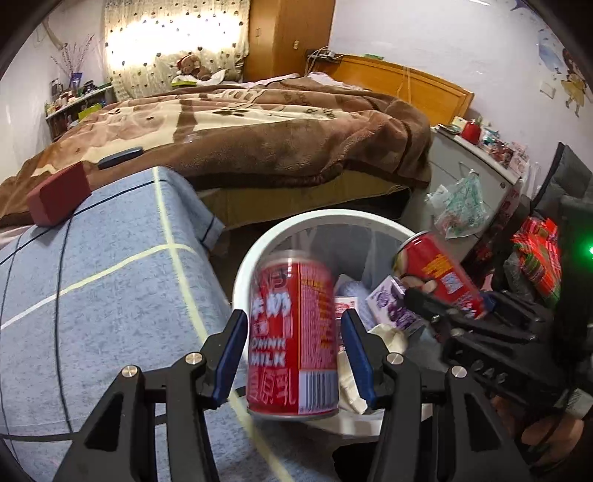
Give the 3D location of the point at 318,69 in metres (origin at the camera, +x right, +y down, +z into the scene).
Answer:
(0.217, -1.597, 1.465)

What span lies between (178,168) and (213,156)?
0.085m

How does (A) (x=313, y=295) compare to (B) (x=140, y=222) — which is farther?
(B) (x=140, y=222)

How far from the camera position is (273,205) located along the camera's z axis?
60.8cm

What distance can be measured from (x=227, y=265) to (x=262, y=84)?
1506 millimetres

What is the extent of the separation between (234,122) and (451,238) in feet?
3.016

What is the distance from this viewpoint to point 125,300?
6.30 inches

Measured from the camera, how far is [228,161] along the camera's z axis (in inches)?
19.13

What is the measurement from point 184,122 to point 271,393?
0.837 meters

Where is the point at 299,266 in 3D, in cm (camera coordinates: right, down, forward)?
(0.3, 0.5, 11.5)

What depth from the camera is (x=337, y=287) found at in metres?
0.302

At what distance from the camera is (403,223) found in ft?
3.308

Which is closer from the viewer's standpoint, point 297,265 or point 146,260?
point 297,265

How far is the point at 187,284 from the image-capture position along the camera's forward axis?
0.594 feet

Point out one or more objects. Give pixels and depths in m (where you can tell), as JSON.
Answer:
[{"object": "purple carton", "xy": [393, 304], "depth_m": 0.244}, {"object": "dark red box", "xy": [59, 198]}, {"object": "red milk can", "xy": [293, 334], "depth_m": 0.096}, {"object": "blue checked cover", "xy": [93, 278]}, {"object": "plastic bag", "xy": [461, 204], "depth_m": 0.663}, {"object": "white trash bin", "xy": [259, 252], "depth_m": 0.208}]

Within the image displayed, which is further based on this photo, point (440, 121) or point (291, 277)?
point (440, 121)

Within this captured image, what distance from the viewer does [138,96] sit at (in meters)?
1.459

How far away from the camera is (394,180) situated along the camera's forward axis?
78.2 cm
